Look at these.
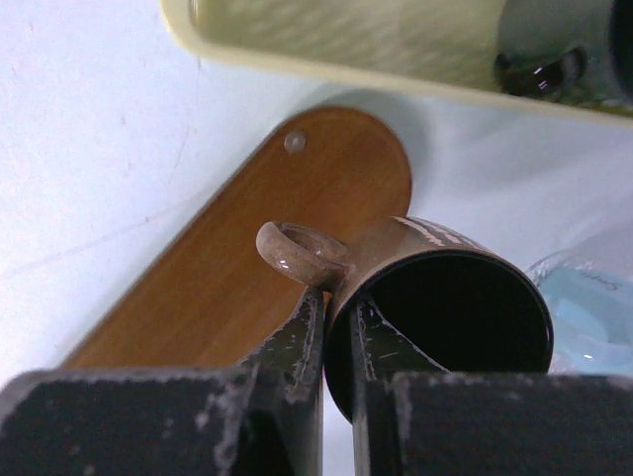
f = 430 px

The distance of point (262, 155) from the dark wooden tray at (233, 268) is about 0.067 metres.
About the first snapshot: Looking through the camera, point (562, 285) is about 0.323 metres away.
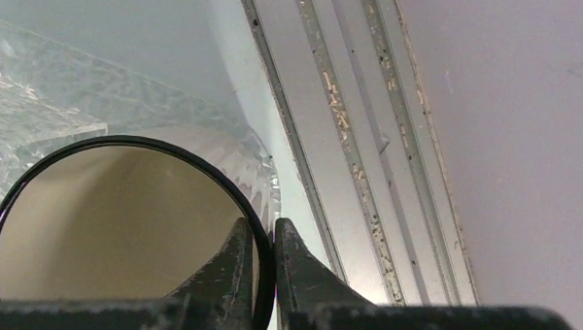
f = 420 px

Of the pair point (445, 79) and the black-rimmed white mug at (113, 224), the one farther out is point (445, 79).
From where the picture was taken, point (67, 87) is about 0.208 metres away.
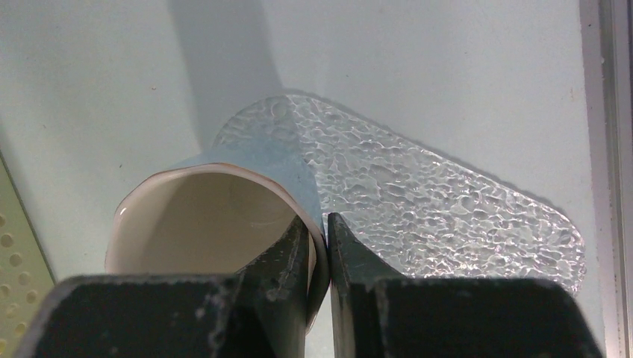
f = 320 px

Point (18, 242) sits 0.223 metres from the camera.
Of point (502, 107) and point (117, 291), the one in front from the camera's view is point (117, 291).
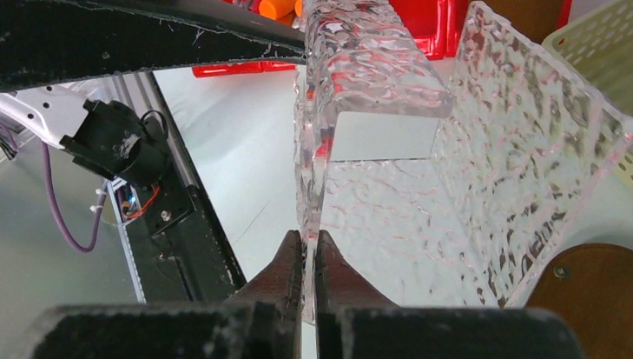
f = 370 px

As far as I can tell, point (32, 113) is 0.377 metres from the camera.
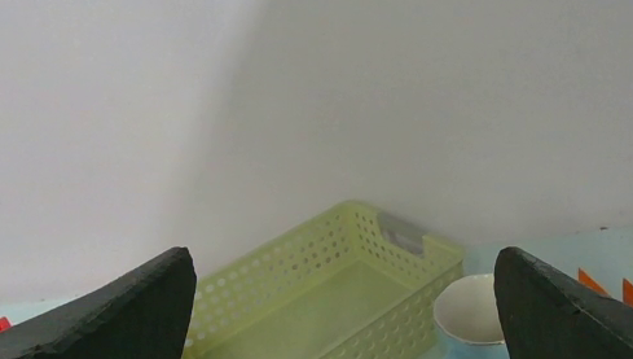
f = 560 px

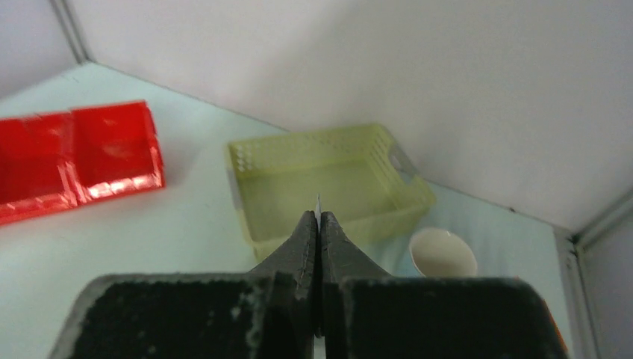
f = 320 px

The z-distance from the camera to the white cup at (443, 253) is 0.414 metres.
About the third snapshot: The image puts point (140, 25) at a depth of 0.203 metres.
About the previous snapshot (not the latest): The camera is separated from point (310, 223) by 0.676 metres.
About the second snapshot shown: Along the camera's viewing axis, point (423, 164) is 0.262 metres out.
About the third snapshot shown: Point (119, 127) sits 0.220 metres from the camera.
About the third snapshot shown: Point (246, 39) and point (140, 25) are 0.068 metres apart.
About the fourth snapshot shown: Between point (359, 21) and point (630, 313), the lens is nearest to point (359, 21).
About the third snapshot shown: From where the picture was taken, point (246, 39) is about 0.205 metres away.
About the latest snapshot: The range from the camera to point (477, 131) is 0.558 metres.
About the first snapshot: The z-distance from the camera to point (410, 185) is 0.262 metres.
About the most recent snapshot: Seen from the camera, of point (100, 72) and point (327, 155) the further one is point (100, 72).
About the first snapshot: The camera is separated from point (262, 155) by 0.233 metres.
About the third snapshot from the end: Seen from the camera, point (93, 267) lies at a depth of 0.525 metres.
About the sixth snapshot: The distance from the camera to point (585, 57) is 0.437 metres.
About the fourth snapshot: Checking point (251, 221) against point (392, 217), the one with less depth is point (392, 217).
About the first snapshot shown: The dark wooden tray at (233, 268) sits 0.249 metres from the camera.
